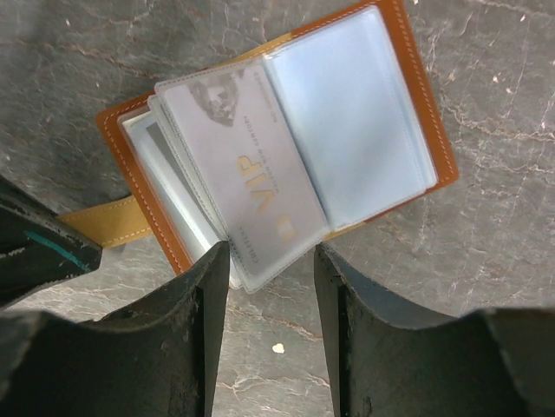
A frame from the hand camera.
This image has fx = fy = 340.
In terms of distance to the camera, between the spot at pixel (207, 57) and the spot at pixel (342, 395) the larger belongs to the spot at pixel (207, 57).
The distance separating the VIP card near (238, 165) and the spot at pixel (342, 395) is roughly ten centimetres.
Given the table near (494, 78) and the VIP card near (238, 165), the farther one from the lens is the table.
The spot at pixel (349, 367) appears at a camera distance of eight centimetres.
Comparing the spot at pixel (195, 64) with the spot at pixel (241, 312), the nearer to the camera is the spot at pixel (195, 64).
